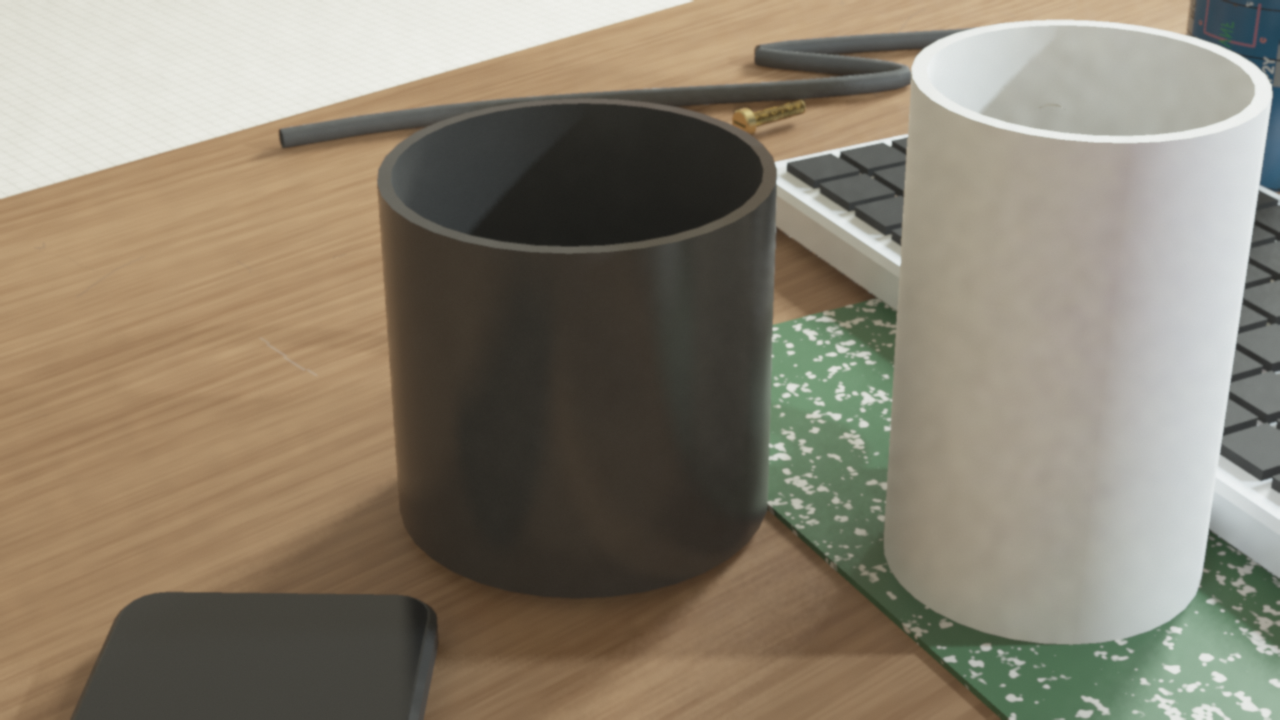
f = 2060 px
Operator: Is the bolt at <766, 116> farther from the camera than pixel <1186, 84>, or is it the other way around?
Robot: The bolt at <766, 116>
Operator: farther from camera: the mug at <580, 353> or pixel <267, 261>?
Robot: Pixel <267, 261>
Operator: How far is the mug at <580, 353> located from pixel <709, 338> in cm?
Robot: 2.9 cm
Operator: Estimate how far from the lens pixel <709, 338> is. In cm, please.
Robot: 43.1 cm
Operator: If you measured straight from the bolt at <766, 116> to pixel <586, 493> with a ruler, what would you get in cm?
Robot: 28.5 cm
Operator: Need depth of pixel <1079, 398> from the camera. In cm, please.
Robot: 40.6 cm
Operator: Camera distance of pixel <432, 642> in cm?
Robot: 42.6 cm
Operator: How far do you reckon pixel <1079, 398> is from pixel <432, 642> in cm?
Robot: 14.1 cm
